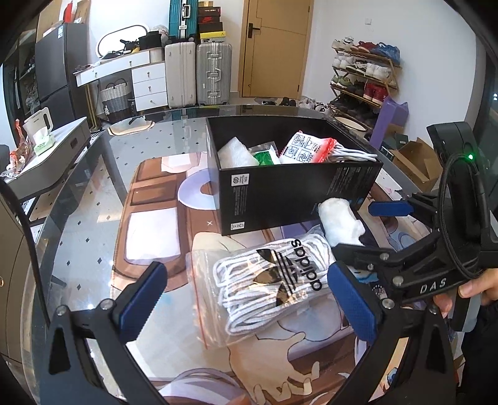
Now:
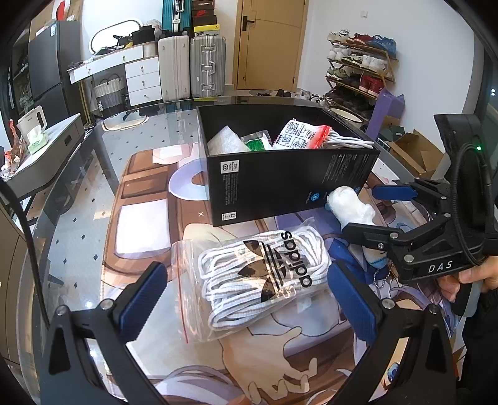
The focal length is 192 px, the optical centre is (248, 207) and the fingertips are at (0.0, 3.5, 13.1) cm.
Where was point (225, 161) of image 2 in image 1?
[236, 174]
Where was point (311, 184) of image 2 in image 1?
[316, 195]
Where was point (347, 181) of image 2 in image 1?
[351, 192]
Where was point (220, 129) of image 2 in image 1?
[228, 140]
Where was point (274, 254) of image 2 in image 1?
[286, 261]
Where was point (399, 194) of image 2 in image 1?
[396, 210]
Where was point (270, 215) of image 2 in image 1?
[277, 225]
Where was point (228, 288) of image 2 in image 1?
[244, 295]
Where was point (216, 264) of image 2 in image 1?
[231, 272]
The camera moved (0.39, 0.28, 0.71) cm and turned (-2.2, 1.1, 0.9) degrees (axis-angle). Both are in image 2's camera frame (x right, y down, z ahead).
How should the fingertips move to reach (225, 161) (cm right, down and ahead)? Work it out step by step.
Match in image 1: (236, 174)
Lens distortion: small
Without the rotation = (236, 174) rotated by (2.2, -1.1, -0.9) degrees = (232, 167)
Disparity in x = 232 − 225 = 7 px, too small to triangulate
Depth ≈ 12.5 cm
Right of the camera = (x − centre x) × depth / focal length = (225 − 248) × 12.5 / 192 = -1.5 cm
Down from the camera = (y − centre y) × depth / focal length = (161 − 207) × 12.5 / 192 = -3.0 cm
From the fingertips = (right, down, depth) − fingertips = (-1.5, -3.0, 12.5) − (0.0, 3.5, 13.1) = (-1.5, -6.5, -0.6) cm
Would closing now pinch that exact spot? no
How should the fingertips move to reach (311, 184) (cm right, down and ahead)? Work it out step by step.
Match in image 1: (316, 195)
Lens distortion: small
Without the rotation = (316, 195) rotated by (2.2, -1.1, -0.9) degrees = (312, 187)
Disparity in y = 187 − 184 = 3 px, too small to triangulate
Depth ≈ 16.8 cm
Right of the camera ≈ 5.8 cm
Down from the camera ≈ -2.1 cm
From the fingertips = (right, down, depth) − fingertips = (5.8, -2.1, 16.8) − (0.0, 3.5, 13.1) = (5.8, -5.6, 3.7) cm
Would closing now pinch that exact spot? no
